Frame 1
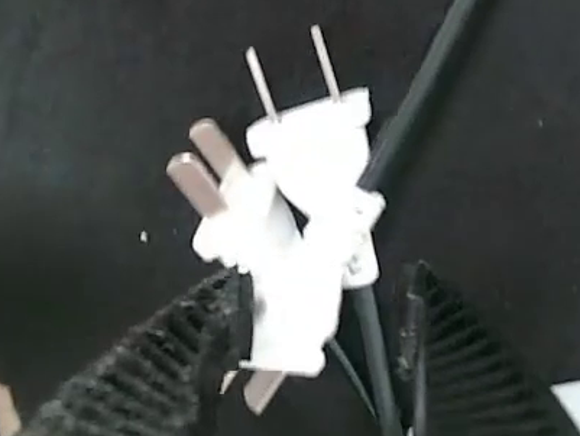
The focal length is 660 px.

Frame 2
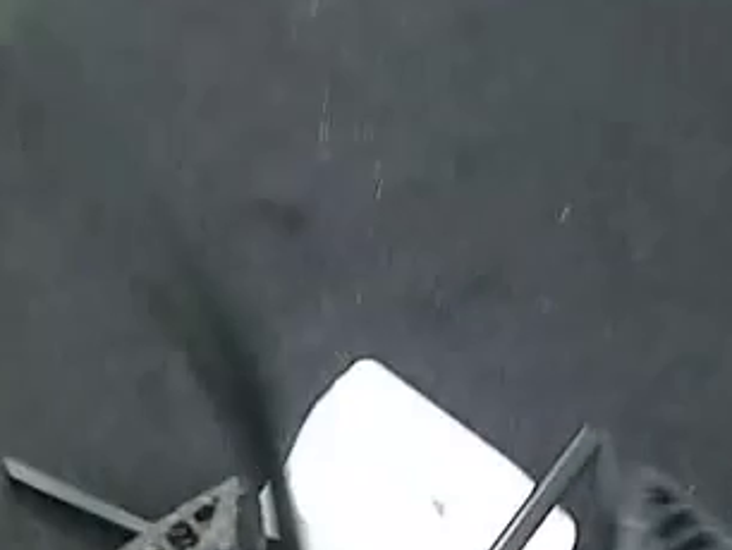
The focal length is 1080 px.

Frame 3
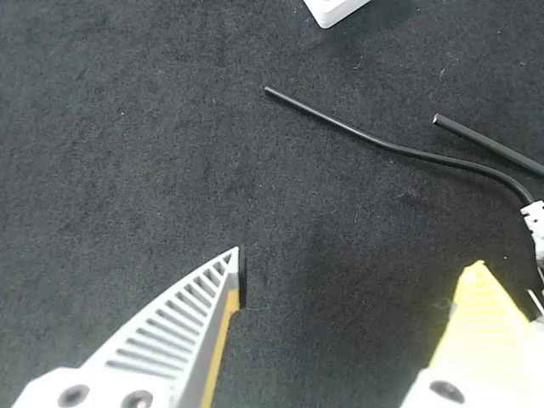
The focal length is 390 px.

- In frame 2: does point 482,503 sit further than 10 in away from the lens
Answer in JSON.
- {"result": false}
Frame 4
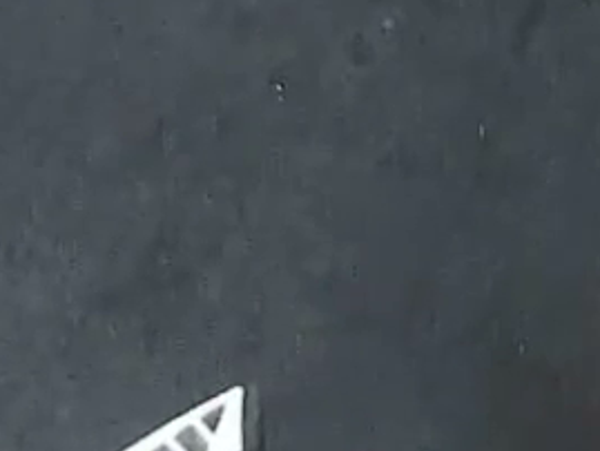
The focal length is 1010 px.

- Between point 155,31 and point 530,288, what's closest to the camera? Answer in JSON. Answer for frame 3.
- {"result": "point 530,288"}
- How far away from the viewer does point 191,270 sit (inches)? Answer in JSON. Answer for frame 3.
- {"result_in": 6.7}
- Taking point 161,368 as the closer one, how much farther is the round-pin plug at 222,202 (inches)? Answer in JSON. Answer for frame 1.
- {"result_in": 1.3}
